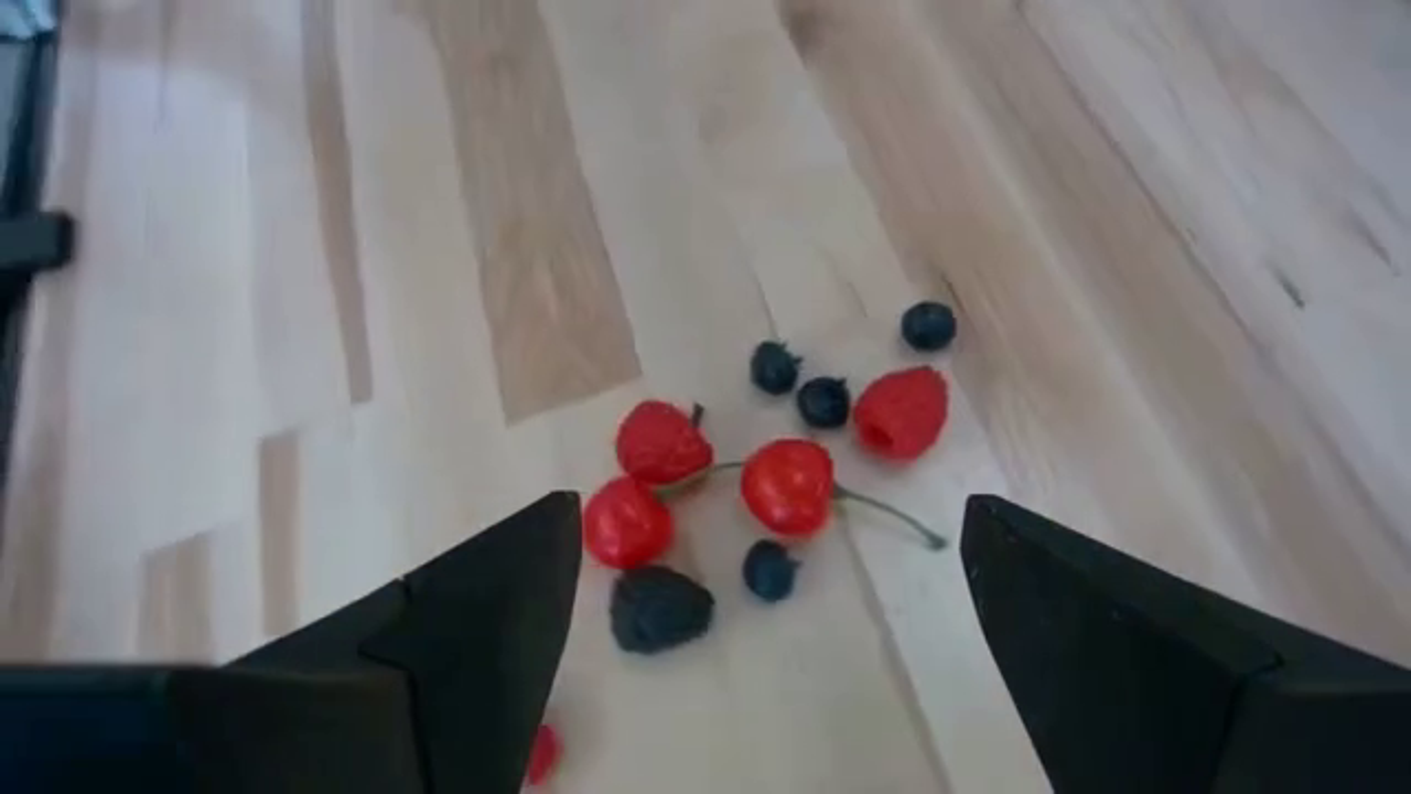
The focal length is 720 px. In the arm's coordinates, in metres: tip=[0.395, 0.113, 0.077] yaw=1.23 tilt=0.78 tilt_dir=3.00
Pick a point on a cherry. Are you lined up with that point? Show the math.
Cherry: at (785, 479)
Going straight down, the gripper lands at: (814, 597)
Error right in the image: about -0.004 m
Error up in the image: about 0.026 m
Image right, in the arm's axes = (cos(yaw), sin(yaw)) = (cos(1.23), sin(1.23)) = (0.334, 0.942)
Image up, in the arm's axes = (-sin(yaw), cos(yaw)) = (-0.942, 0.334)
Move = error right * image right + error up * image up = -0.004 * (0.334, 0.942) + 0.026 * (-0.942, 0.334) = (-0.026, 0.005) m
Goal = tip + move = (0.395, 0.113) + (-0.026, 0.005) = (0.369, 0.118) m
Length of the move = sqrt((-0.026)^2 + 0.005^2) = 0.026 m
Lined up (within 0.02 m)? 0.026 >= 0.02, so no
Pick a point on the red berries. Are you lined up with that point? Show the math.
Red berries: at (662, 442)
Going straight down, the gripper lands at: (814, 597)
Error right in the image: about -0.037 m
Error up in the image: about 0.039 m
Image right, in the arm's axes = (cos(yaw), sin(yaw)) = (cos(1.23), sin(1.23)) = (0.334, 0.942)
Image up, in the arm's axes = (-sin(yaw), cos(yaw)) = (-0.942, 0.334)
Move = error right * image right + error up * image up = -0.037 * (0.334, 0.942) + 0.039 * (-0.942, 0.334) = (-0.049, -0.022) m
Goal = tip + move = (0.395, 0.113) + (-0.049, -0.022) = (0.346, 0.091) m
Length of the move = sqrt((-0.049)^2 + (-0.022)^2) = 0.054 m
Lined up (within 0.02 m)? 0.054 >= 0.02, so no
